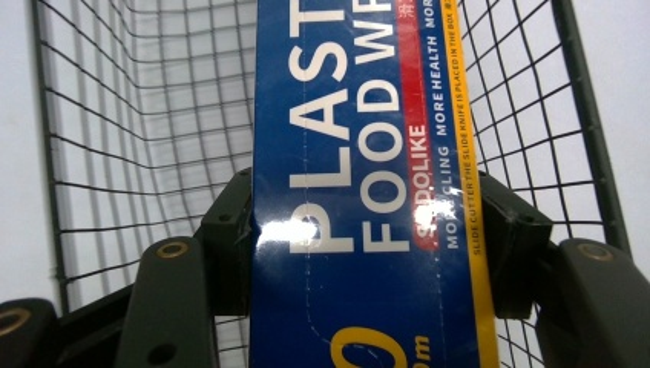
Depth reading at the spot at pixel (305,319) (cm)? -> 7.4 cm
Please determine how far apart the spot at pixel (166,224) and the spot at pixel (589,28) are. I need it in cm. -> 25.1 cm
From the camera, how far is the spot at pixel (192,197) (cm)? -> 17.3 cm
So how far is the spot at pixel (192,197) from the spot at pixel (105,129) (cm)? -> 6.1 cm
